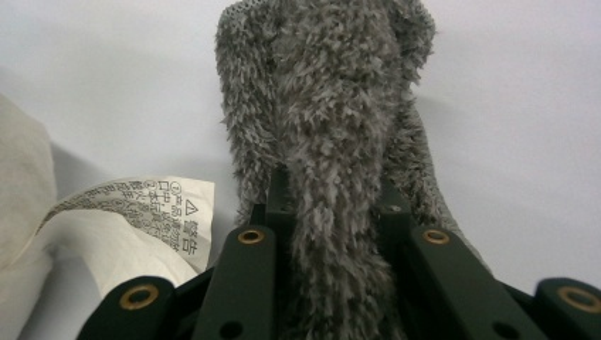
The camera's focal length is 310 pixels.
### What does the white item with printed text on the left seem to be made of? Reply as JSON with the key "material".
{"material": "fabric"}

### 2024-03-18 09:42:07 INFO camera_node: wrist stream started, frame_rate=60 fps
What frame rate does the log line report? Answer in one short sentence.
The log line reports a frame rate of 60 fps.

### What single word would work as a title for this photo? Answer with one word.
Grasp

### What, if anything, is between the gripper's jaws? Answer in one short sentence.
A fuzzy grey piece of fabric is between the gripper's jaws.

### What distance separates pixel (315, 303) from pixel (33, 131)? Measure in inches. A rough figure will do.
5

